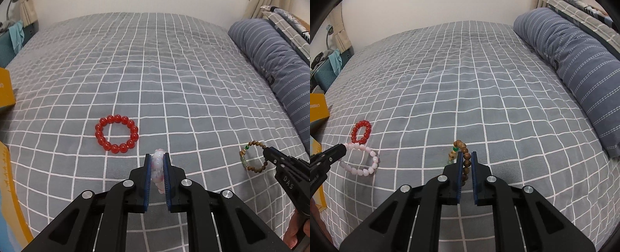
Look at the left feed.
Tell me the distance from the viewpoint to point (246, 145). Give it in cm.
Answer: Roughly 22.0 cm from the viewpoint.
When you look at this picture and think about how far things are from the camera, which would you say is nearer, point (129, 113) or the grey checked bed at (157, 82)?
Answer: Point (129, 113) is the nearer one.
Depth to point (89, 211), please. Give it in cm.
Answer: 5.1 cm.
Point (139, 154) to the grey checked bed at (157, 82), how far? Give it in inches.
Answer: Estimated: 7.4 in.
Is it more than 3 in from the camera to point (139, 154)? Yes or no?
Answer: Yes.
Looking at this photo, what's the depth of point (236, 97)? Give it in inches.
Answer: The depth is 12.6 in.
